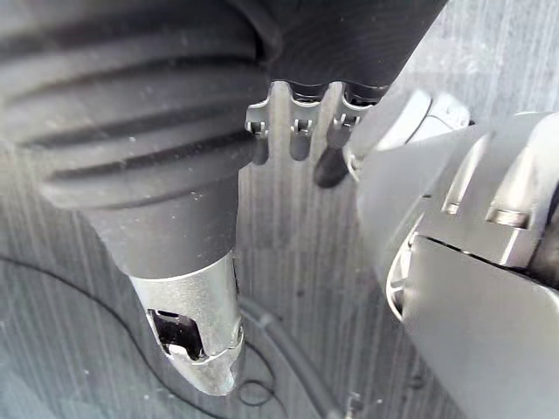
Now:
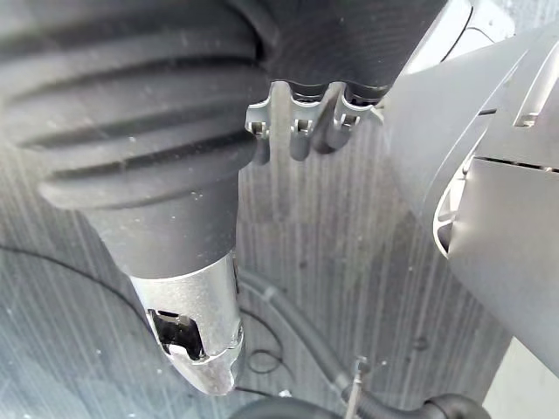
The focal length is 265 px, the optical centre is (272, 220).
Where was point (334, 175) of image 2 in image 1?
[333, 208]
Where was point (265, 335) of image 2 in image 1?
[259, 365]
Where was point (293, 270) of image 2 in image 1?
[291, 298]
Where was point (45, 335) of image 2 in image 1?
[35, 351]
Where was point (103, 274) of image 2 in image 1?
[100, 291]
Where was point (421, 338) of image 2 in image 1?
[417, 376]
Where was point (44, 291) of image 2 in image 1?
[40, 306]
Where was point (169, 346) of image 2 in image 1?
on the gripper
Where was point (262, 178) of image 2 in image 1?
[264, 206]
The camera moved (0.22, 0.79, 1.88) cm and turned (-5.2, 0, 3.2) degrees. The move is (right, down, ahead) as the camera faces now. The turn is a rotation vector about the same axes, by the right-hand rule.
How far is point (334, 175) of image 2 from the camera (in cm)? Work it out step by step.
Same point in image 1: (333, 208)
Lens distortion: small
Without the rotation = (333, 208) rotated by (5.2, 0, -3.2) degrees = (332, 180)
Shift in y = 180 - 175 = 5 px, too small to triangulate
Estimated depth ~ 63.6 cm
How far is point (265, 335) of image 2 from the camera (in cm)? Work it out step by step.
Same point in image 1: (259, 365)
Lens distortion: small
Without the rotation = (259, 365) rotated by (5.2, 0, -3.2) degrees = (267, 336)
Shift in x = 267 - 265 = 2 px, too small to triangulate
Estimated depth ~ 83.7 cm
